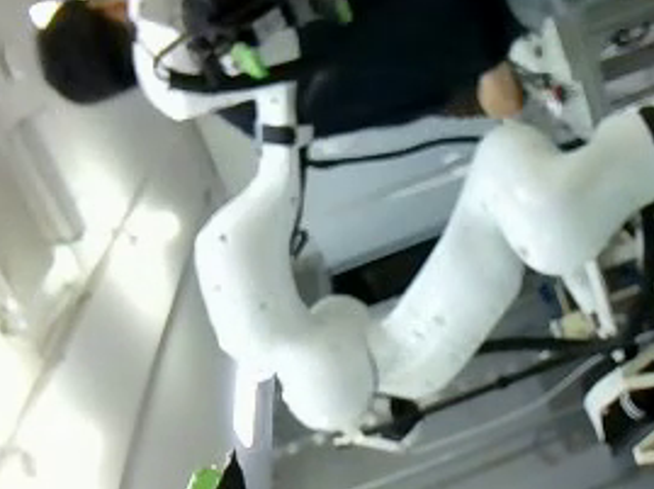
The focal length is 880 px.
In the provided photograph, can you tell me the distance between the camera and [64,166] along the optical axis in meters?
3.714

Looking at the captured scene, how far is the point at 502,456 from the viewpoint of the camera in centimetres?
419.3

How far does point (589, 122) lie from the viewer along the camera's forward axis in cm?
208.9

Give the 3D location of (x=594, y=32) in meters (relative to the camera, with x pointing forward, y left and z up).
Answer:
(2.017, -0.631, 0.509)

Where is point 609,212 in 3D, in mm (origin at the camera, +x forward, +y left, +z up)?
(936, -306, 35)

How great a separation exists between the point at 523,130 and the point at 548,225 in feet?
0.450

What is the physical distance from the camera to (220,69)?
0.906 meters

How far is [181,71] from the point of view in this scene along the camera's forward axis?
90.9cm

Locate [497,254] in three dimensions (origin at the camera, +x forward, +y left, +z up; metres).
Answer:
(0.967, -0.186, -0.011)

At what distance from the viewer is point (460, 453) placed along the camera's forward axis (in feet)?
14.207

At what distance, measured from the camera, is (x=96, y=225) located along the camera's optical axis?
3818 mm

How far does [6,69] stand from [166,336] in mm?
1437

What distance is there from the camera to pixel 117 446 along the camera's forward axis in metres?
3.229

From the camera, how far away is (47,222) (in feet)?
11.110

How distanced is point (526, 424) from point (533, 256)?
3.564 m

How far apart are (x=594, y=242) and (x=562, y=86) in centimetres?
132.3
